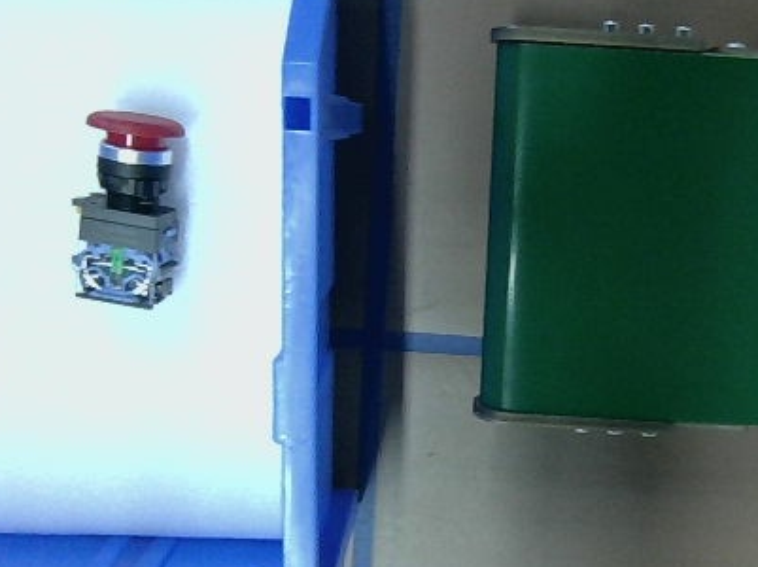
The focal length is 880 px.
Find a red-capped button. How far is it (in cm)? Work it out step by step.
Location: (131, 129)
Edges: (87, 124), (180, 137)
Span in the image = √((180 - 87)² + (137 - 124)²) = 94 px
Actual span ≈ 3.6 cm
Distance = focal length × actual span / span in the image = 880 × 3.6 / 94 = 33.7 cm
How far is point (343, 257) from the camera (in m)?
0.42
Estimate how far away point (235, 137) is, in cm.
38.1
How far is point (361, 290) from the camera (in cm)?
42.4
